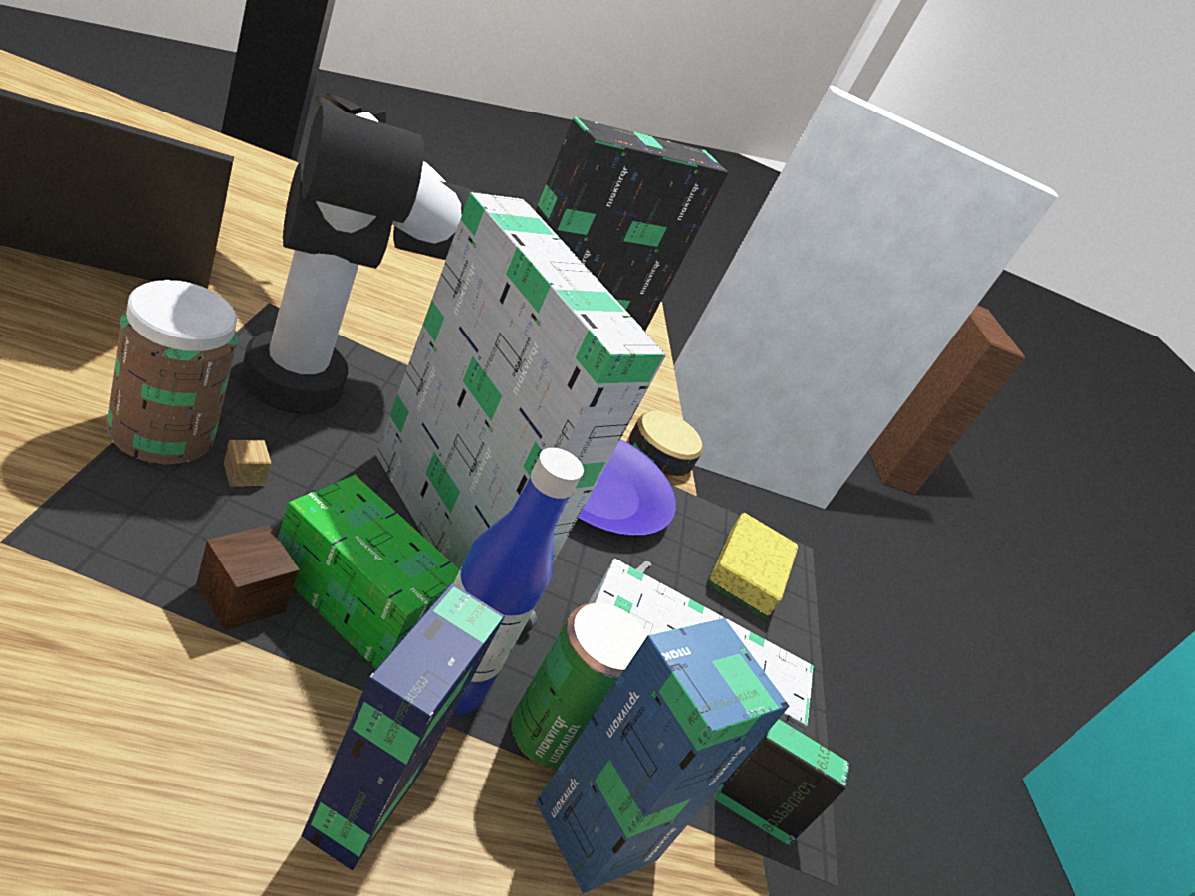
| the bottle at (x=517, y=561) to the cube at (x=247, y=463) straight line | 0.29 meters |
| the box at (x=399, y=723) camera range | 0.50 meters |
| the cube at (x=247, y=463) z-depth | 0.77 meters |
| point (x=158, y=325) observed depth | 0.69 meters |
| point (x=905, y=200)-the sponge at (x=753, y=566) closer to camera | The sponge at (x=753, y=566) |
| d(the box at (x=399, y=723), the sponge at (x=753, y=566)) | 0.52 meters |
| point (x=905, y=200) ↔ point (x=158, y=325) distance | 1.73 meters |
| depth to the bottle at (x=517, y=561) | 0.62 meters |
